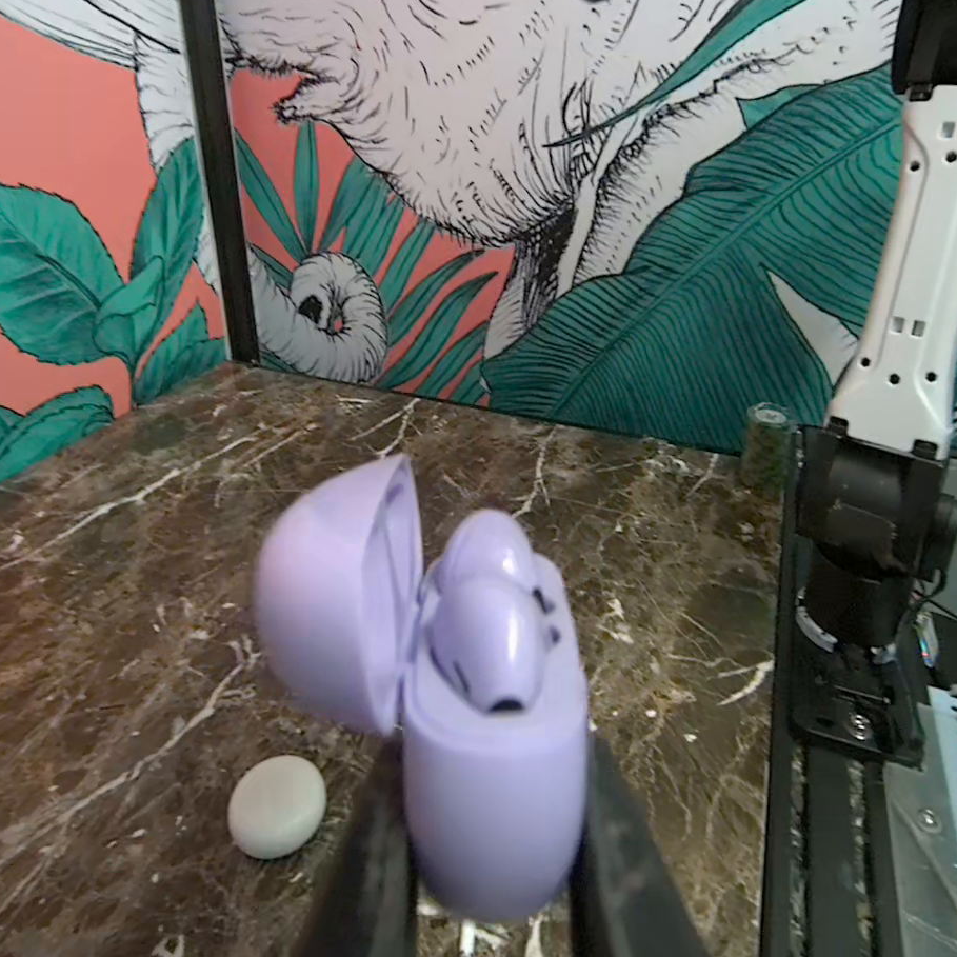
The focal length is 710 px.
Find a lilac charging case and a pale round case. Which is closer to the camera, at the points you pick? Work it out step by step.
Lilac charging case: at (486, 811), depth ≈ 7.0 cm
Pale round case: at (275, 804), depth ≈ 37.2 cm
Depths: 7.0 < 37.2
Answer: lilac charging case
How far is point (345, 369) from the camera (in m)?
0.99
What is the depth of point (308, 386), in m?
0.88
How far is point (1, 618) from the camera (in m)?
0.52
